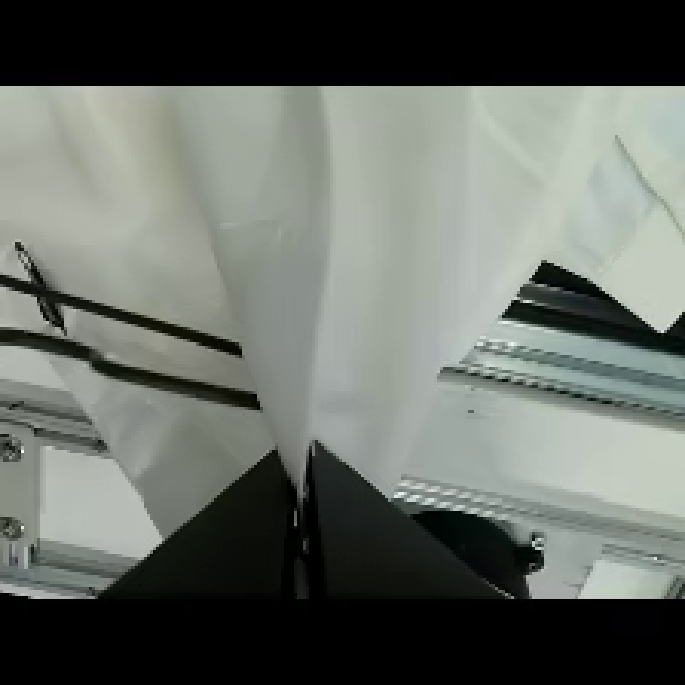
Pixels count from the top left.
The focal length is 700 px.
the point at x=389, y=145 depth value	0.370 metres
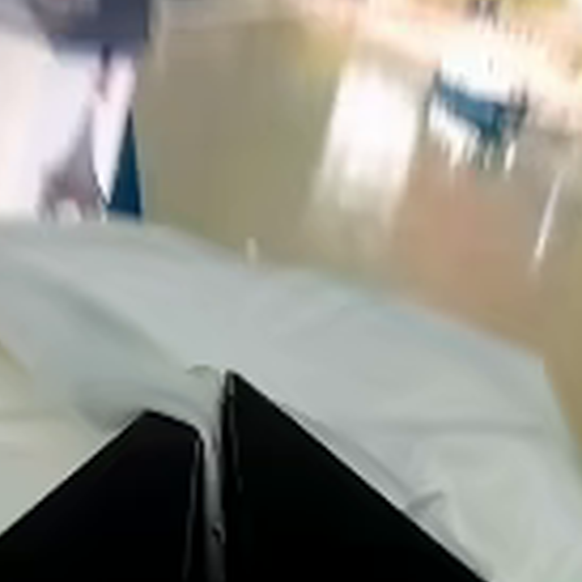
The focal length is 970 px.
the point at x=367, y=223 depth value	0.405 metres
